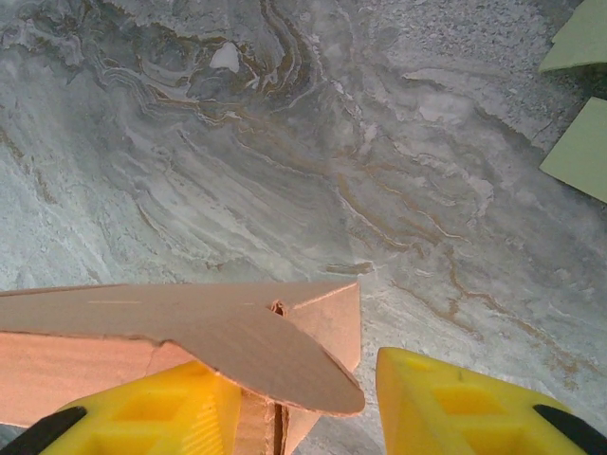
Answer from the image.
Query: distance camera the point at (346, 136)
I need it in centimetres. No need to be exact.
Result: approx. 20 centimetres
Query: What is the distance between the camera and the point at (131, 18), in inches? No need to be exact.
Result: approx. 10 inches
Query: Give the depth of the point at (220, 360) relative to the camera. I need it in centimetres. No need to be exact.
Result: approx. 7 centimetres
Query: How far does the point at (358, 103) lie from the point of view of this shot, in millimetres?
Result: approx. 197 millimetres
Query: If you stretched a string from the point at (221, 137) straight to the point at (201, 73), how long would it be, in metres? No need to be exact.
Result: approx. 0.05 metres
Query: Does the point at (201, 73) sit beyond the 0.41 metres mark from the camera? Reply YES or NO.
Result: NO
